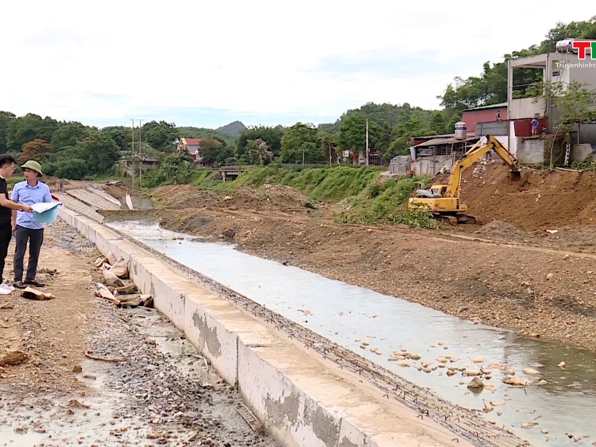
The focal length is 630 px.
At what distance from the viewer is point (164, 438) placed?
157 inches

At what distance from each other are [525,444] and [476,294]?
6401 mm

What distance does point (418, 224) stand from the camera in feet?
62.9

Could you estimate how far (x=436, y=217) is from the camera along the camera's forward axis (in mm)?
19717

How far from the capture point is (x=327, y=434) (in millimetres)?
3519

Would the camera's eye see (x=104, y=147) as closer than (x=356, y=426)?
No

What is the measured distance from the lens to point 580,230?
16.3 m

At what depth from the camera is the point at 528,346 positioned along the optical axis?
8.67 meters

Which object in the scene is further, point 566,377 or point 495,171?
point 495,171

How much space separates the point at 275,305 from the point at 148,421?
7.38m

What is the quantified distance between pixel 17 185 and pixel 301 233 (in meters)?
13.2

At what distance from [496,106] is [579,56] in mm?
11319

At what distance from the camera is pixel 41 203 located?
7.86 m

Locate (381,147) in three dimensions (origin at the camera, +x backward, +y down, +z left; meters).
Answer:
(-49.44, -5.89, -6.49)

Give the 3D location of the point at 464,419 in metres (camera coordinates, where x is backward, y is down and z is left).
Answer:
(-5.62, 1.73, -1.47)

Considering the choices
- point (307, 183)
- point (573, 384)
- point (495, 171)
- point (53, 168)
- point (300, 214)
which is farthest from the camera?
point (53, 168)

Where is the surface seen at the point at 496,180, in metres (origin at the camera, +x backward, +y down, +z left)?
(-23.61, -1.59, -7.34)

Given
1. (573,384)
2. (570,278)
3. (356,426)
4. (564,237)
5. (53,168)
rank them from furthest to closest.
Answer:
1. (53,168)
2. (564,237)
3. (570,278)
4. (573,384)
5. (356,426)

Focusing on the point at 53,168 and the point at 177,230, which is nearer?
the point at 177,230

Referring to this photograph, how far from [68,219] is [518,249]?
16300 mm

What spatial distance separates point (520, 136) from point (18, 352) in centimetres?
2461

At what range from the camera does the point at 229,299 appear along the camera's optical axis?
26.5 ft

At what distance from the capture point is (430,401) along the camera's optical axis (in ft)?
19.5
